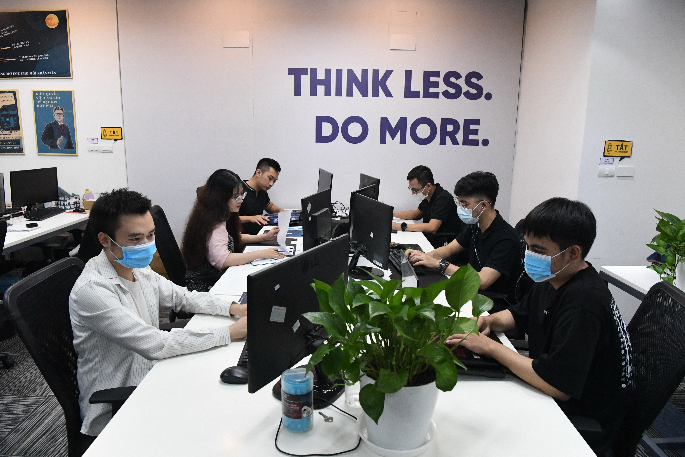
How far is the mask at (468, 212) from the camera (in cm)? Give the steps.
Opposite edges: (457, 210), (478, 219)
Real size ≈ 11.3 cm
Size in the image = √((478 − 457)² + (219 − 210)²) = 23 px
Focal length ≈ 460 px
Distance from the camera = focal length × real size / size in the image = 460 × 11.3 / 23 = 226.0 cm
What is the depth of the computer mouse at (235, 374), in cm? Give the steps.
Opposite edges: (220, 375), (247, 375)
Real size ≈ 8.6 cm
Size in the image = 247 − 220 = 27 px
Distance from the camera = focal length × real size / size in the image = 460 × 8.6 / 27 = 146.5 cm
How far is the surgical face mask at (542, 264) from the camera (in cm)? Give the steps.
Opposite edges: (525, 253), (568, 265)
Real size ≈ 13.6 cm
Size in the image = √((568 − 525)² + (265 − 253)²) = 45 px
Distance from the camera = focal length × real size / size in the image = 460 × 13.6 / 45 = 139.0 cm
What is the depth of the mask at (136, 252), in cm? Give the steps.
Opposite edges: (115, 258), (155, 250)
Real size ≈ 13.4 cm
Size in the image = √((155 − 115)² + (258 − 250)²) = 41 px
Distance from the camera = focal length × real size / size in the image = 460 × 13.4 / 41 = 150.3 cm
